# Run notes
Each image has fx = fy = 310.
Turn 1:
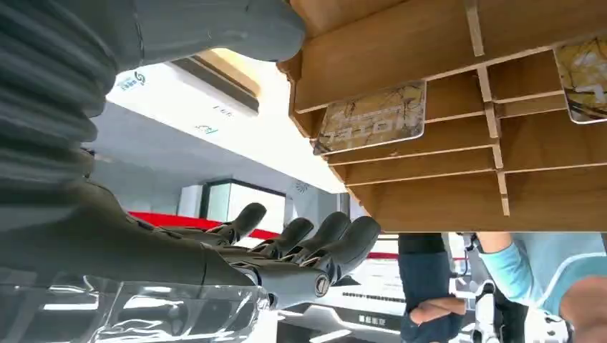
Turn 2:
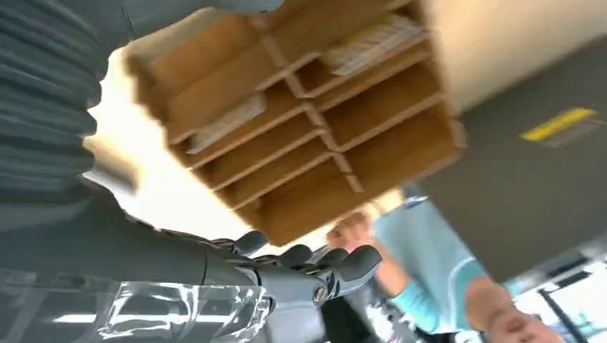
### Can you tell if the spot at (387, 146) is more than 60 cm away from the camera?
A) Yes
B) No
B

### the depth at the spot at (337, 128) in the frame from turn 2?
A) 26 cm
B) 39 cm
A

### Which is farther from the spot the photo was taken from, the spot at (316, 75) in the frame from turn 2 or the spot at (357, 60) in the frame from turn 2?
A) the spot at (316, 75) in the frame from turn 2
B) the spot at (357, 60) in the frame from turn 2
A

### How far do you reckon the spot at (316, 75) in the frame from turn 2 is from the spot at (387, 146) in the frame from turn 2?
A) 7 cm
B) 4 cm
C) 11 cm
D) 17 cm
C

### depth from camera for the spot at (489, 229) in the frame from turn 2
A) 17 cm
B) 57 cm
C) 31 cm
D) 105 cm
C

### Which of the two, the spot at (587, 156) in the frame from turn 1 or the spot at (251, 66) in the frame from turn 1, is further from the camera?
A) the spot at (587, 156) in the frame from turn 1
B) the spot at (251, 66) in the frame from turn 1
B

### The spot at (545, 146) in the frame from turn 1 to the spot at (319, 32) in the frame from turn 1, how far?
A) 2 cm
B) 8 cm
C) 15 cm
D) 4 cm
C

